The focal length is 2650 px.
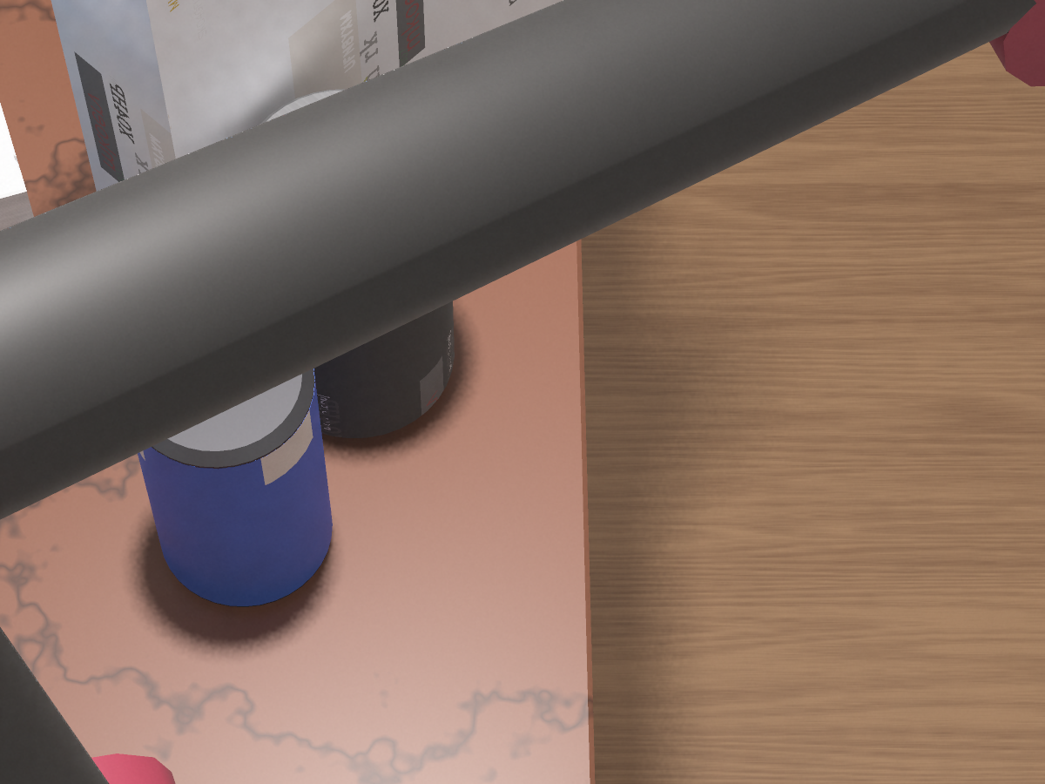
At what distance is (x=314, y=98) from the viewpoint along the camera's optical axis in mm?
954

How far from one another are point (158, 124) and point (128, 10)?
61 mm

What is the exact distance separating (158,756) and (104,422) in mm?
431

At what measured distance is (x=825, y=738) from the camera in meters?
1.755

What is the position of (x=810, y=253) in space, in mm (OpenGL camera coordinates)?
(210, 101, -1940)

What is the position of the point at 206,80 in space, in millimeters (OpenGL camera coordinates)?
(-109, 107, -915)

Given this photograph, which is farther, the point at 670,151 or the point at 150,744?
the point at 150,744

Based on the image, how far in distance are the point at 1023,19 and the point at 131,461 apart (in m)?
0.425

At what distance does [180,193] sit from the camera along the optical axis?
1.926 ft

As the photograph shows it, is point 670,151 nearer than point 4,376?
No

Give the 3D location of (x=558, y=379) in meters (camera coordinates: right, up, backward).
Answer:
(0.014, 0.005, -1.055)

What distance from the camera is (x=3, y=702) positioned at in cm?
63.3

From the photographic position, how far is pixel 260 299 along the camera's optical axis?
58.7 centimetres

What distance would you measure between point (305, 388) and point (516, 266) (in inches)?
10.77

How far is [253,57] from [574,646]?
25.1 centimetres

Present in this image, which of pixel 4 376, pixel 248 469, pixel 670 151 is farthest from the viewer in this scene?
pixel 248 469

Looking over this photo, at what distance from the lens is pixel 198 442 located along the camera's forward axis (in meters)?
0.902

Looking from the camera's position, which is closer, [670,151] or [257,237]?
[257,237]

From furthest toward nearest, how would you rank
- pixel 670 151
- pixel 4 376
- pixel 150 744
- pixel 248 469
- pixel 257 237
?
pixel 150 744, pixel 248 469, pixel 670 151, pixel 257 237, pixel 4 376

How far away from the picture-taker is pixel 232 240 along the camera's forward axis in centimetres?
58.4

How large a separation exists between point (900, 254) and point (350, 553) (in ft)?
3.274

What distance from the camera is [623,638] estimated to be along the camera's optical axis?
70.44 inches

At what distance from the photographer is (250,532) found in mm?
948
